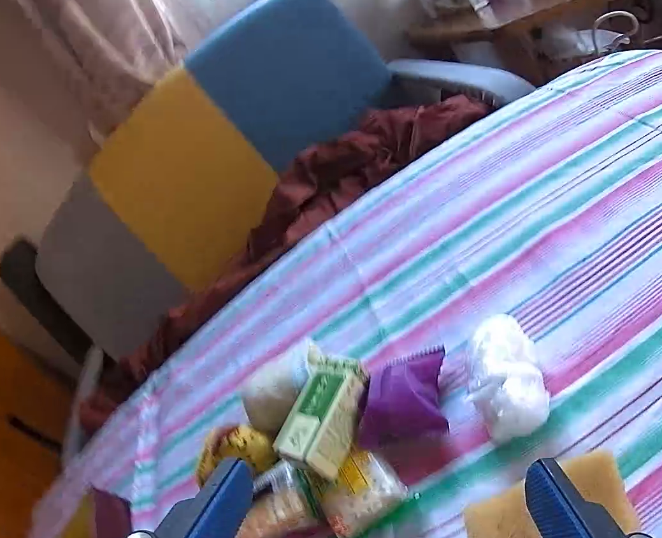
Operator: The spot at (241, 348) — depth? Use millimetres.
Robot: It's roughly 416 mm from the lens.
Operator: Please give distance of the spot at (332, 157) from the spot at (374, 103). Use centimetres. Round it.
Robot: Around 37 cm, point to point.
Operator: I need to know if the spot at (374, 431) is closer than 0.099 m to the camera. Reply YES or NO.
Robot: NO
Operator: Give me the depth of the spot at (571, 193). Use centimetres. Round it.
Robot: Roughly 28 cm from the viewpoint.
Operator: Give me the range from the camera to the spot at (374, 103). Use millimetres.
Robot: Depth: 901 mm.
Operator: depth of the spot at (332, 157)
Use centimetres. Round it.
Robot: Roughly 63 cm from the viewpoint.
